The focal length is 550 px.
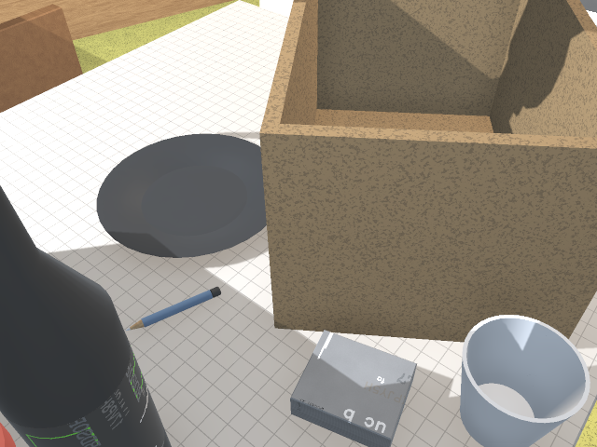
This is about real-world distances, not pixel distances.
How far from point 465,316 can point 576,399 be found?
4.38 inches

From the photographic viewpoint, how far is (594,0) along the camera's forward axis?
193.2cm

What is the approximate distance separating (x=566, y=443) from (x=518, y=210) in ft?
0.645

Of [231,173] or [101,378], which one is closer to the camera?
[101,378]

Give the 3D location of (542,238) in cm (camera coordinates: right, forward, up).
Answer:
(17.8, 40.2, -1.1)

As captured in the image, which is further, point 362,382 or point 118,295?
point 118,295

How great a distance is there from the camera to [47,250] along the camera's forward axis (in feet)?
1.937

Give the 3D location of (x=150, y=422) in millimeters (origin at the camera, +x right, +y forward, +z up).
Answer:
(-97, 363, -131)

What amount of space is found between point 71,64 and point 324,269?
1.908 m

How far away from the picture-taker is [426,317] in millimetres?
480

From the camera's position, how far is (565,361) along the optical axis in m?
0.410

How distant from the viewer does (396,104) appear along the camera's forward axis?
0.755m

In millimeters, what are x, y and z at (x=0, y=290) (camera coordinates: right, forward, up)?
(-133, 246, -30)

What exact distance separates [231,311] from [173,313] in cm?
5.4

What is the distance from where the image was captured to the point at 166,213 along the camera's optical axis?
0.622m

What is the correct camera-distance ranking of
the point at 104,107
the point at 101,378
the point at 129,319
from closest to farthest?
the point at 101,378, the point at 129,319, the point at 104,107

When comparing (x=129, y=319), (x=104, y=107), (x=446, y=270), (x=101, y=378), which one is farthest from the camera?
(x=104, y=107)

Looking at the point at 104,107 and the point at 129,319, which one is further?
the point at 104,107

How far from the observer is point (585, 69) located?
452 mm

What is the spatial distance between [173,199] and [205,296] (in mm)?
155

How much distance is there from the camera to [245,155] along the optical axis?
681 mm

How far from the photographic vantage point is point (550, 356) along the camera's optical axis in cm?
42.3
